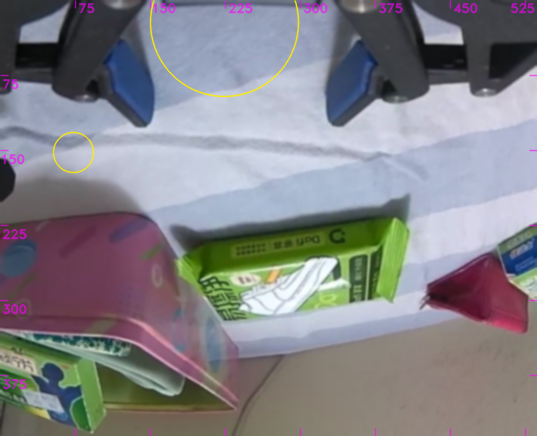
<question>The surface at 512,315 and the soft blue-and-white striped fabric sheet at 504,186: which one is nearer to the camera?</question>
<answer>The soft blue-and-white striped fabric sheet at 504,186</answer>
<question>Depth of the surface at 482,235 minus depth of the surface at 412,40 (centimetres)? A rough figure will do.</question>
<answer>Approx. 19 centimeters</answer>
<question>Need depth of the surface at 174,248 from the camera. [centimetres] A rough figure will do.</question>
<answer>Approx. 26 centimeters</answer>
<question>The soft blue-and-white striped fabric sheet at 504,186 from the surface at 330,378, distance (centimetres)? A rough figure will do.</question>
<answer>Approx. 31 centimeters</answer>
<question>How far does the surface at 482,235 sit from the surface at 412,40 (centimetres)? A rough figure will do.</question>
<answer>Approx. 23 centimeters</answer>
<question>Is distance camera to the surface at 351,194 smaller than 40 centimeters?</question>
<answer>Yes</answer>
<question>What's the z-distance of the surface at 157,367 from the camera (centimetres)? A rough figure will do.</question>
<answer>Approx. 28 centimeters</answer>
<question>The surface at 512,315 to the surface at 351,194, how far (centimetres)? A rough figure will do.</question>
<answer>Approx. 21 centimeters</answer>
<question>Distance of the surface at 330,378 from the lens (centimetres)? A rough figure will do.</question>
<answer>Approx. 45 centimeters</answer>
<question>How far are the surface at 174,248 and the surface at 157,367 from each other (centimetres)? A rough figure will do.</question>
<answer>Approx. 10 centimeters</answer>
